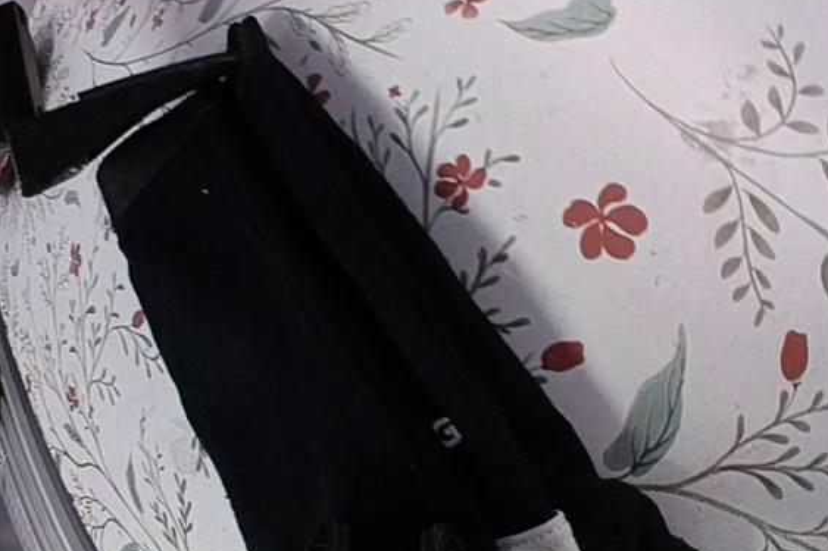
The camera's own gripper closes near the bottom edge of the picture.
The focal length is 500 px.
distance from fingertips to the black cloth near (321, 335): 1.9 inches.
